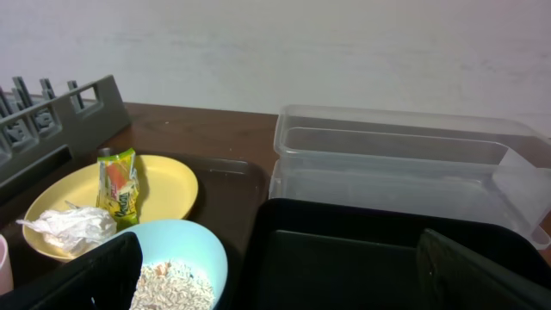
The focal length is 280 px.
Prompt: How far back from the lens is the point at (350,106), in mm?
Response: 592 mm

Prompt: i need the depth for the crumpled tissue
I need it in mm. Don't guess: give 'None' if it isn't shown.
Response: 267 mm

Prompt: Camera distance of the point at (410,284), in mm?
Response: 267 mm

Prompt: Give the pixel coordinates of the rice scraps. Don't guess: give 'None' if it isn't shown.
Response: (168,284)

